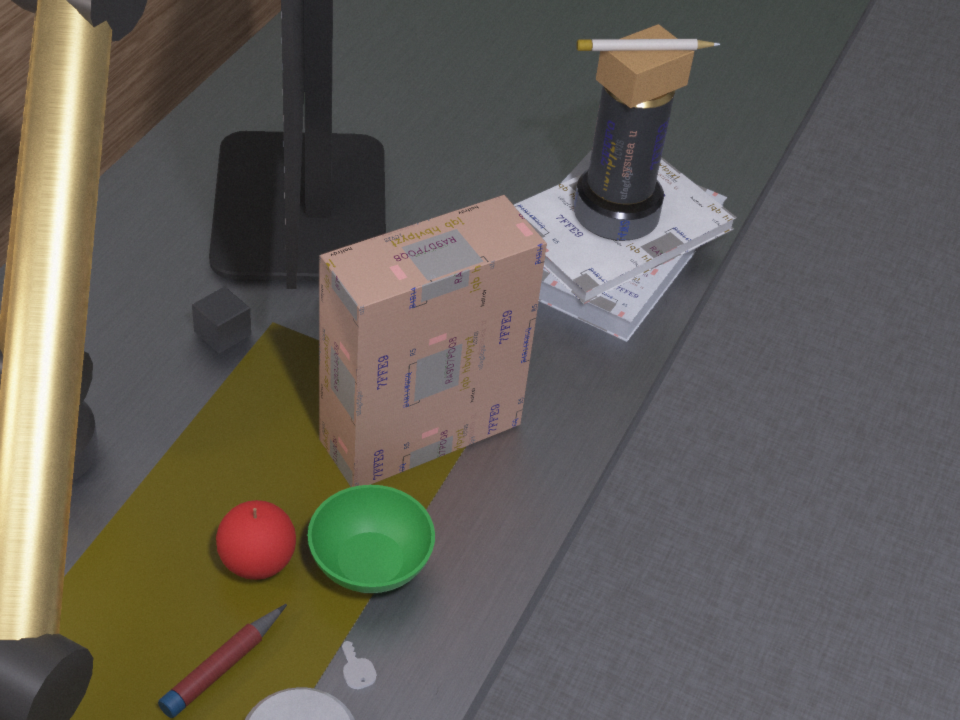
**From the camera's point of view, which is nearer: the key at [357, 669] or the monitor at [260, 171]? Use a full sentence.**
When the key at [357, 669] and the monitor at [260, 171] are compared by distance to the camera, the closer is the key.

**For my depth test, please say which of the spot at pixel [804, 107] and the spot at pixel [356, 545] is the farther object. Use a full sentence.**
Of the spot at pixel [804, 107] and the spot at pixel [356, 545], the more distant from the viewpoint is the spot at pixel [804, 107].

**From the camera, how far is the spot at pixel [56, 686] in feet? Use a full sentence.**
The depth of the spot at pixel [56, 686] is 3.2 ft.

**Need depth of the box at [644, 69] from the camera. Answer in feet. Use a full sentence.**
Looking through the camera, the box at [644, 69] is about 4.3 ft away.

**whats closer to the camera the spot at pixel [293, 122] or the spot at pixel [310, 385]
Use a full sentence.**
Depth-wise, of the spot at pixel [293, 122] and the spot at pixel [310, 385], the nearer is the spot at pixel [293, 122].

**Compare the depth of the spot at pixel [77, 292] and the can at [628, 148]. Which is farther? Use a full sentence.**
Between the spot at pixel [77, 292] and the can at [628, 148], the greater distance from the camera belongs to the can at [628, 148].

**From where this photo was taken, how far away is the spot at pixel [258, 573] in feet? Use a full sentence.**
The camera sees the spot at pixel [258, 573] at a depth of 3.9 ft.

